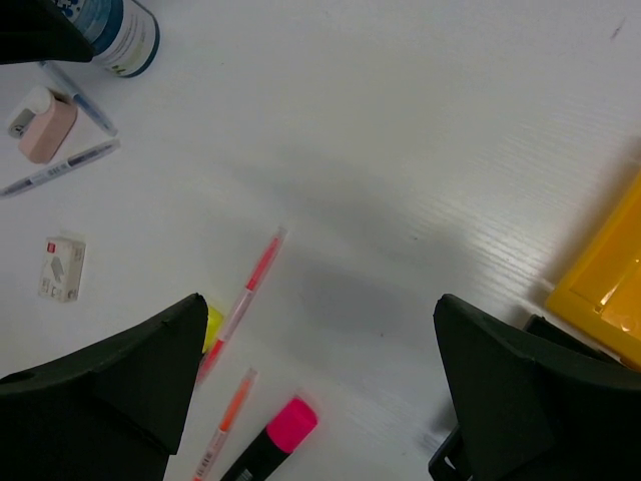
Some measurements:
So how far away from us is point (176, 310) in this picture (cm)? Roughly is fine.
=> It's roughly 12 cm from the lens.
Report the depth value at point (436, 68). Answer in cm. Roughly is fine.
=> 27 cm or so.
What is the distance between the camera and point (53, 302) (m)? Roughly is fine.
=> Maybe 0.37 m.
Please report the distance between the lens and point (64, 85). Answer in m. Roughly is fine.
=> Approximately 0.36 m.
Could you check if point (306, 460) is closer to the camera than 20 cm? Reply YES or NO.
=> NO
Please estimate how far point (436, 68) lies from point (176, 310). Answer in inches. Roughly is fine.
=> Roughly 9 in.
